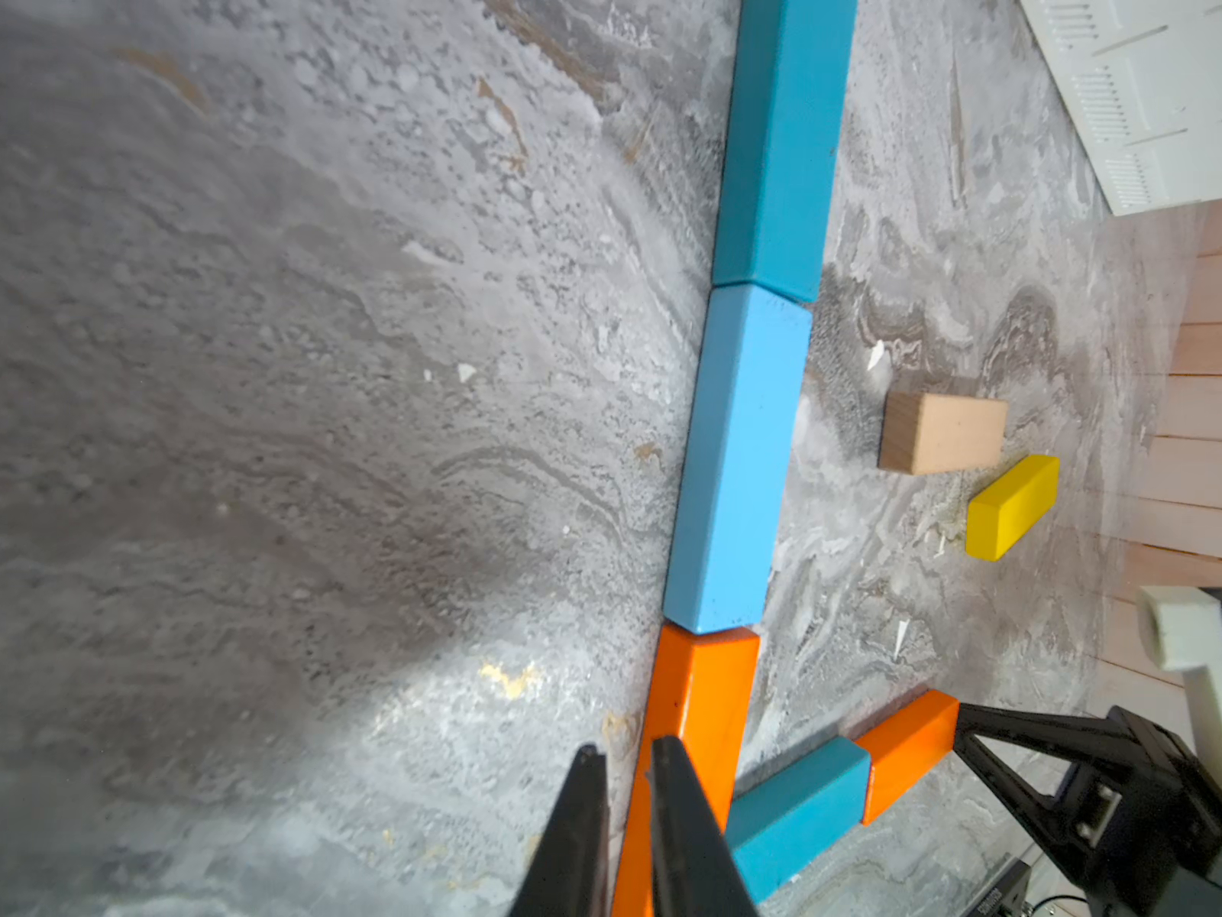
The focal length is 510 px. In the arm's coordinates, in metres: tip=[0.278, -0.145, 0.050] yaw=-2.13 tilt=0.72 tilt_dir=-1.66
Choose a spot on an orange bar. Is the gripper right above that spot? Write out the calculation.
Orange bar: pixel (701, 666)
Spot straight below the gripper: (536, 671)
Gap right in the picture: about 0.042 m
Gap up in the picture: about -0.007 m
Picture right, in the arm's axes = (cos(yaw), sin(yaw)) = (cos(-2.13), sin(-2.13)) = (-0.531, -0.848)
Picture up, in the arm's axes = (-sin(yaw), cos(yaw)) = (0.848, -0.531)
Move = gap right * picture right + gap up * picture up = 0.042 * (-0.531, -0.848) + (-0.007) * (0.848, -0.531) = (-0.028, -0.032) m
Target = tip + move = (0.278, -0.145) + (-0.028, -0.032) = (0.250, -0.177) m
Distance to move = sqrt((-0.028)^2 + (-0.032)^2) = 0.043 m
Lined up (within 0.02 m)? 0.043 >= 0.02, so no
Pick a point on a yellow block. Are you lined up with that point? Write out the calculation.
Yellow block: pixel (1012, 504)
Spot straight below the gripper: (536, 671)
Gap right in the picture: about 0.267 m
Gap up in the picture: about 0.003 m
Picture right, in the arm's axes = (cos(yaw), sin(yaw)) = (cos(-2.13), sin(-2.13)) = (-0.531, -0.848)
Picture up, in the arm's axes = (-sin(yaw), cos(yaw)) = (0.848, -0.531)
Move = gap right * picture right + gap up * picture up = 0.267 * (-0.531, -0.848) + 0.003 * (0.848, -0.531) = (-0.139, -0.228) m
Target = tip + move = (0.278, -0.145) + (-0.139, -0.228) = (0.139, -0.373) m
Distance to move = sqrt((-0.139)^2 + (-0.228)^2) = 0.267 m
Lined up (within 0.02 m)? 0.267 >= 0.02, so no
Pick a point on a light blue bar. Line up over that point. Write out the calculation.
Light blue bar: pixel (758, 326)
Spot straight below the gripper: (536, 671)
Gap right in the picture: about 0.056 m
Gap up in the picture: about 0.078 m
Picture right, in the arm's axes = (cos(yaw), sin(yaw)) = (cos(-2.13), sin(-2.13)) = (-0.531, -0.848)
Picture up, in the arm's axes = (-sin(yaw), cos(yaw)) = (0.848, -0.531)
Move = gap right * picture right + gap up * picture up = 0.056 * (-0.531, -0.848) + 0.078 * (0.848, -0.531) = (0.036, -0.089) m
Target = tip + move = (0.278, -0.145) + (0.036, -0.089) = (0.314, -0.234) m
Distance to move = sqrt(0.036^2 + (-0.089)^2) = 0.096 m
Lined up before moving (within 0.02 m)? 0.096 >= 0.02, so no
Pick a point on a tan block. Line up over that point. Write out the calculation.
Tan block: pixel (941, 431)
Spot straight below the gripper: (536, 671)
Gap right in the picture: about 0.171 m
Gap up in the picture: about 0.046 m
Picture right, in the arm's axes = (cos(yaw), sin(yaw)) = (cos(-2.13), sin(-2.13)) = (-0.531, -0.848)
Picture up, in the arm's axes = (-sin(yaw), cos(yaw)) = (0.848, -0.531)
Move = gap right * picture right + gap up * picture up = 0.171 * (-0.531, -0.848) + 0.046 * (0.848, -0.531) = (-0.052, -0.169) m
Target = tip + move = (0.278, -0.145) + (-0.052, -0.169) = (0.226, -0.314) m
Distance to move = sqrt((-0.052)^2 + (-0.169)^2) = 0.177 m
Lined up before moving (within 0.02 m)? 0.177 >= 0.02, so no
